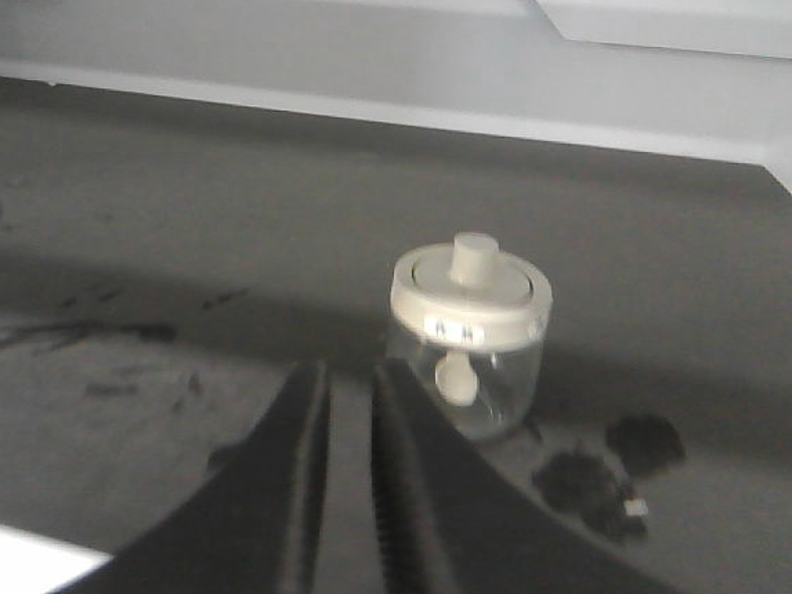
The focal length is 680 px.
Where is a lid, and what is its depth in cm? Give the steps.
Pixel: (467, 296)
Edge pixels: (391, 292), (550, 292)
Size in the image = 550 - 391 = 159 px
Real size ≈ 8.3 cm
Depth = focal length × real size / size in the image = 680 × 8.3 / 159 = 35.5 cm
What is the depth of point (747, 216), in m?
0.681
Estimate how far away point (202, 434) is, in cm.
36.0
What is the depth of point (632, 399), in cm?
40.7
